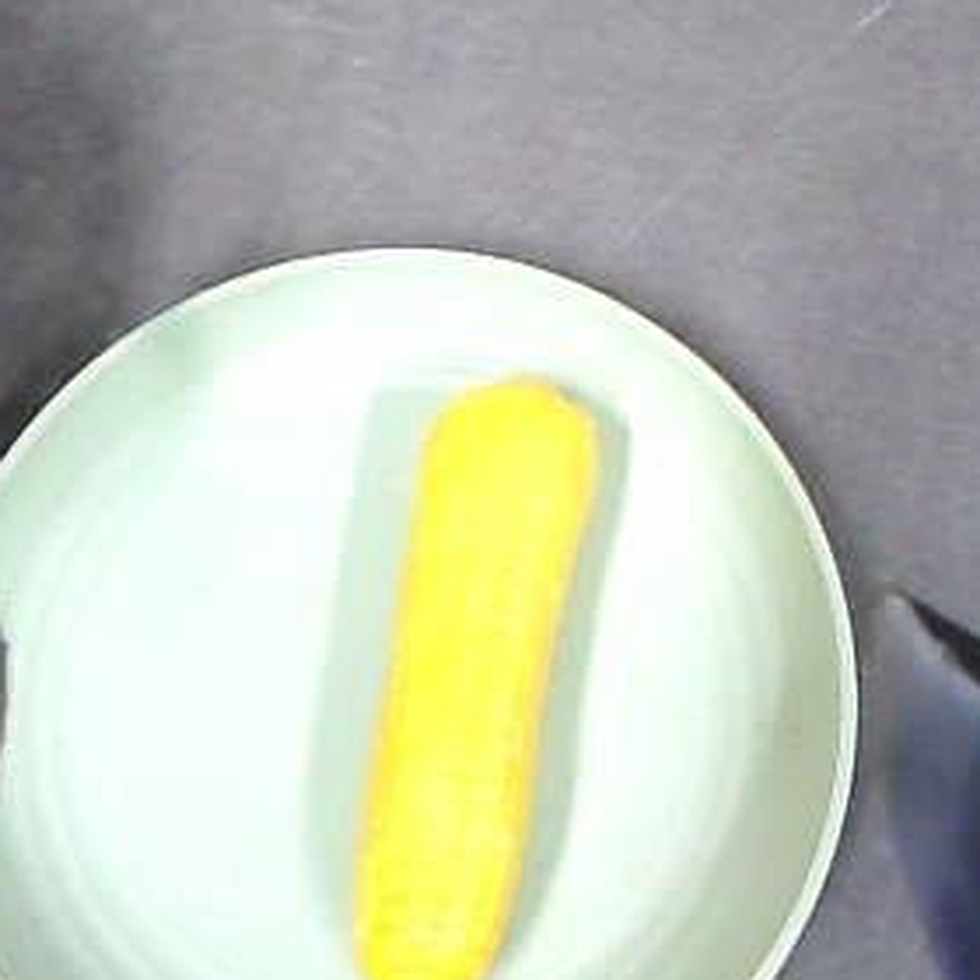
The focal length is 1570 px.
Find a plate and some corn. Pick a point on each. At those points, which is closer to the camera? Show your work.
Plate: at (169, 649), depth ≈ 36.3 cm
Corn: at (477, 698), depth ≈ 31.7 cm
Depths: 31.7 < 36.3
Closer to the camera: corn
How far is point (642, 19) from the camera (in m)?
0.436
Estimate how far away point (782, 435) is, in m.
0.379
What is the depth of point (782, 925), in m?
0.308
